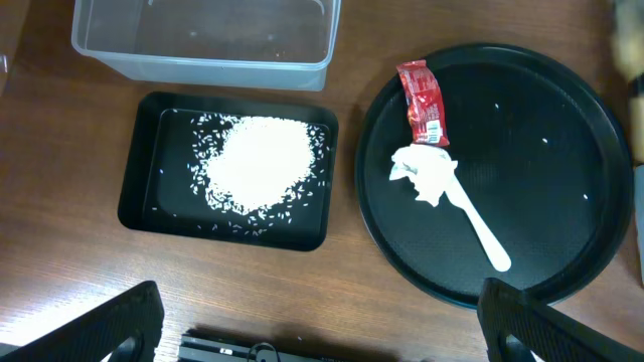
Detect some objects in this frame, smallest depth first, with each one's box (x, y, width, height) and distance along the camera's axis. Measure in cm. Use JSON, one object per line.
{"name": "crumpled white tissue", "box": [389, 144, 69, 63], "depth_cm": 41.9}
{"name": "white plastic spoon", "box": [446, 176, 65, 96], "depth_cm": 42.6}
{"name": "red snack wrapper", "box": [396, 60, 53, 87], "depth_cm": 43.2}
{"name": "black round tray", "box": [355, 44, 278, 264], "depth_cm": 44.7}
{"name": "black rectangular tray", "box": [118, 93, 220, 158], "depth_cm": 45.5}
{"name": "white rice pile", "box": [187, 114, 139, 122], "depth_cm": 45.6}
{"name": "clear plastic container", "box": [71, 0, 270, 90], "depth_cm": 48.4}

